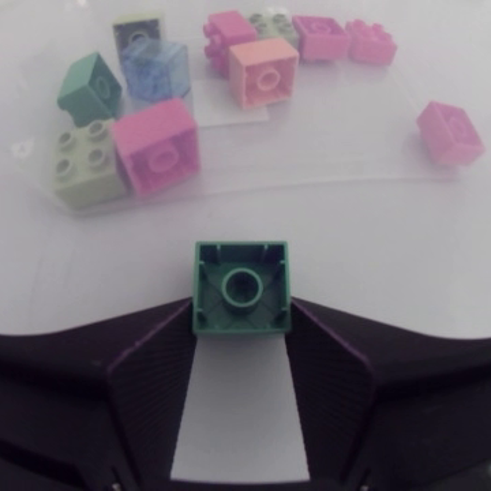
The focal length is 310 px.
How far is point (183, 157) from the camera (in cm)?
12.6
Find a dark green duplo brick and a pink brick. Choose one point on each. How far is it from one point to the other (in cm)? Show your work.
Dark green duplo brick: at (240, 273), depth ~ 9.7 cm
Pink brick: at (154, 134), depth ~ 11.1 cm
Gap in the image plane ~ 5.9 cm
Depth gap = 11.1 - 9.7 = 1.4 cm
Total distance = sqrt(gap in the image plane**2 + depth gap**2) = sqrt(5.9**2 + 1.4**2) = 6.1 cm
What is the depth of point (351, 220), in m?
0.134
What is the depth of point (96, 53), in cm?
13.3
